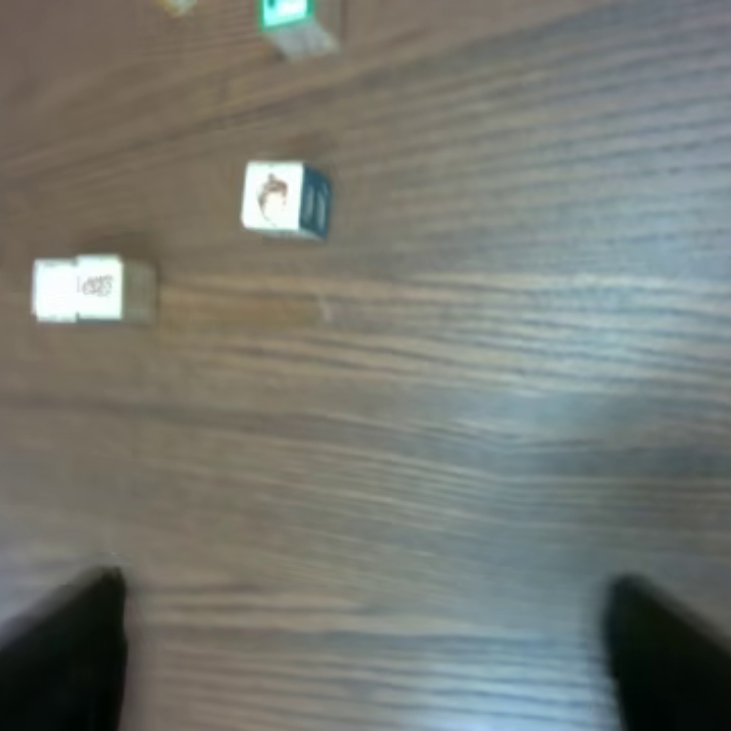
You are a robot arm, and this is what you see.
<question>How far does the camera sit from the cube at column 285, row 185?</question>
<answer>about 12.1 inches</answer>
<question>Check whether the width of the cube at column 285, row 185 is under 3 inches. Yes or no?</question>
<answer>yes</answer>
